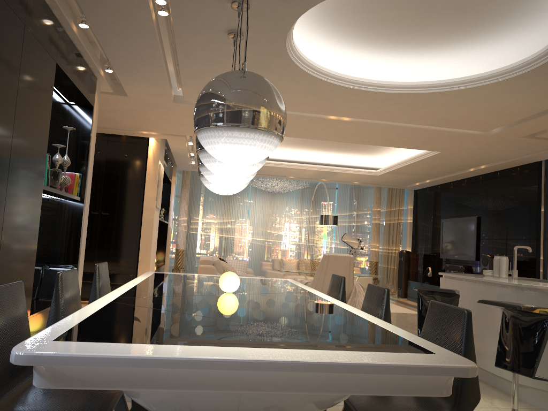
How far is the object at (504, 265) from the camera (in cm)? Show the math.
Endpoints: (504, 256), (503, 277)
True size ≈ 20.4 cm
Size in the image = √((504 - 503)² + (277 - 256)²) = 21 px
Focal length ≈ 470 px
Distance from the camera = focal length × true size / size in the image = 470 × 20.4 / 21 = 456.6 cm
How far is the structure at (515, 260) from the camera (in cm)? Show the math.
Endpoints: (518, 245), (517, 278)
True size ≈ 30.7 cm
Size in the image = √((518 - 517)² + (278 - 245)²) = 33 px
Distance from the camera = focal length × true size / size in the image = 470 × 30.7 / 33 = 437.2 cm
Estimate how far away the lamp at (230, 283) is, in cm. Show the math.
Endpoints: (229, 271), (229, 293)
True size ≈ 13.1 cm
Size in the image = 293 - 271 = 22 px
Distance from the camera = focal length × true size / size in the image = 470 × 13.1 / 22 = 279.9 cm
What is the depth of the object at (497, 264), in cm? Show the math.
Endpoints: (497, 255), (496, 276)
True size ≈ 20.7 cm
Size in the image = √((497 - 496)² + (276 - 255)²) = 21 px
Distance from the camera = focal length × true size / size in the image = 470 × 20.7 / 21 = 463.3 cm
